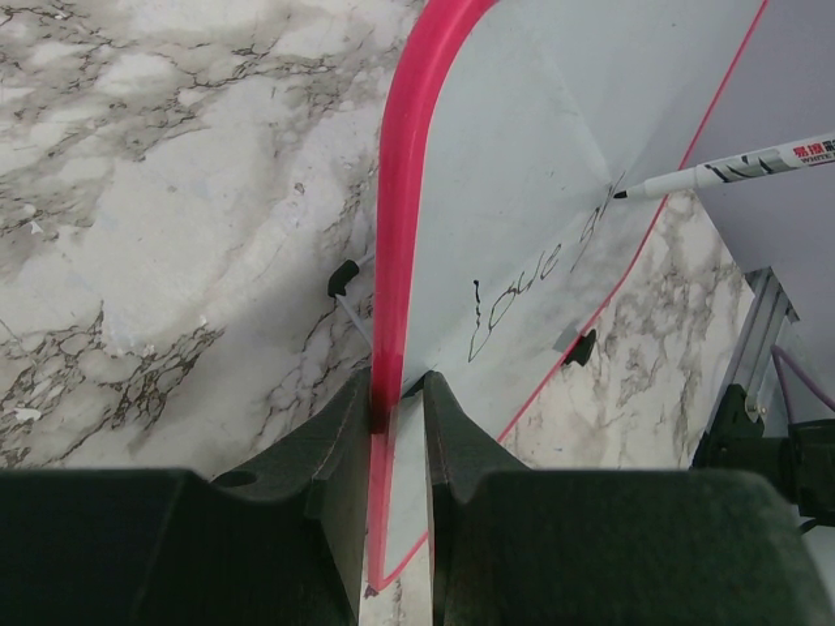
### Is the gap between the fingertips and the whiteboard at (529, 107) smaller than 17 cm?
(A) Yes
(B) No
A

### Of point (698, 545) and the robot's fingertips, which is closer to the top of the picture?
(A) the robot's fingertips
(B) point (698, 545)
A

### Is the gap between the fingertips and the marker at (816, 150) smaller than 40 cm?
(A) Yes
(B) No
A

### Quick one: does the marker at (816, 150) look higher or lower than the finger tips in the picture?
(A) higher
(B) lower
A

